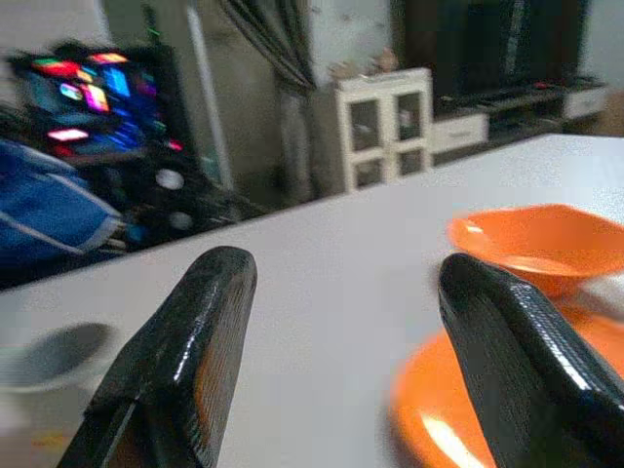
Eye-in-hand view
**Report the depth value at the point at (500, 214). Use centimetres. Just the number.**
50

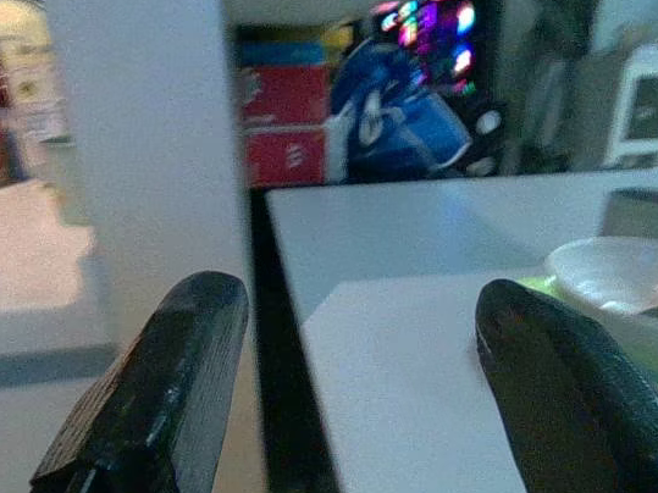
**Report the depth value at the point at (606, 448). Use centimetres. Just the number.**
6

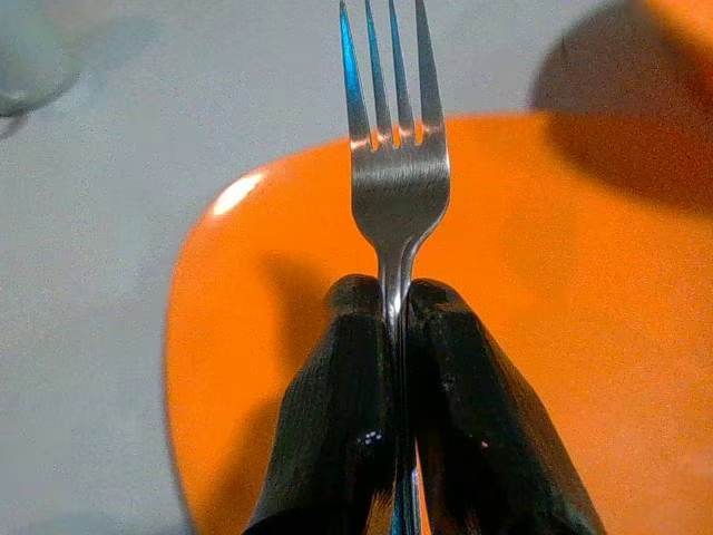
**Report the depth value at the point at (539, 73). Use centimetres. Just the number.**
21

